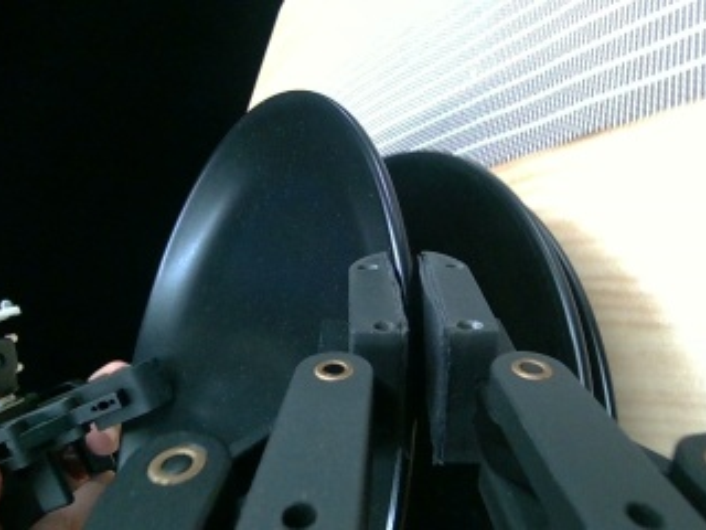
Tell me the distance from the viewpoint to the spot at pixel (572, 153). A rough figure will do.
7in
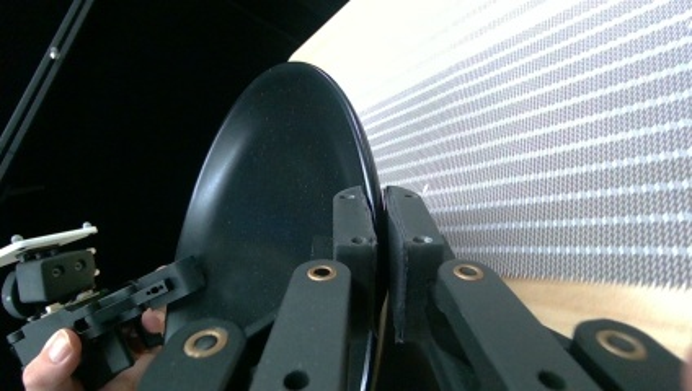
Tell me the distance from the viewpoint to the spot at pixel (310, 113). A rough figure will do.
7in
